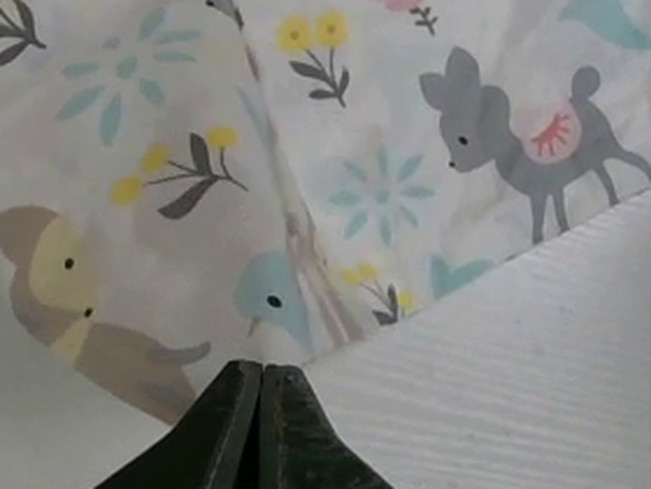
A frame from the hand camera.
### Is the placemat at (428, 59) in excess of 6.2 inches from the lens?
yes

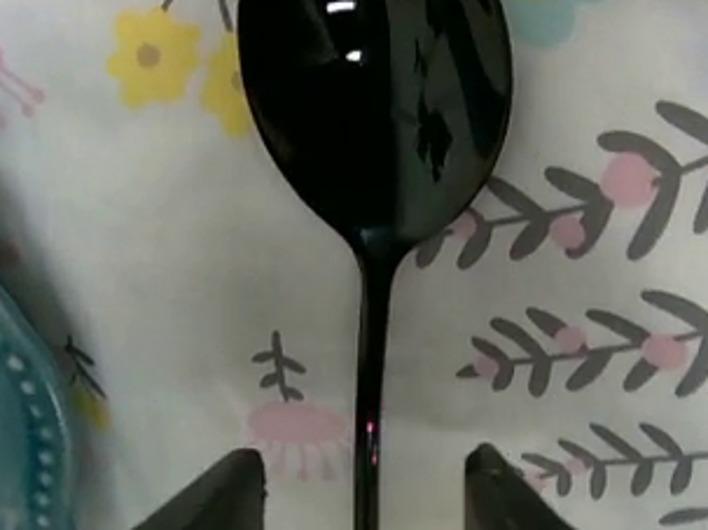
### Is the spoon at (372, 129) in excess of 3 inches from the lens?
yes

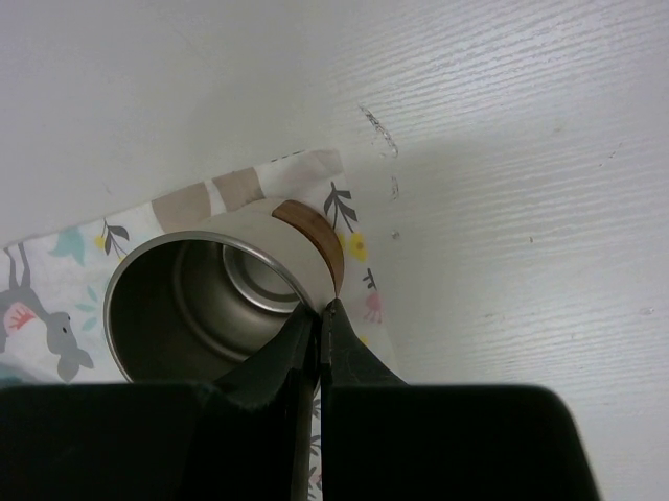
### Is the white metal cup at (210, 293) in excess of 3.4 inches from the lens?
yes

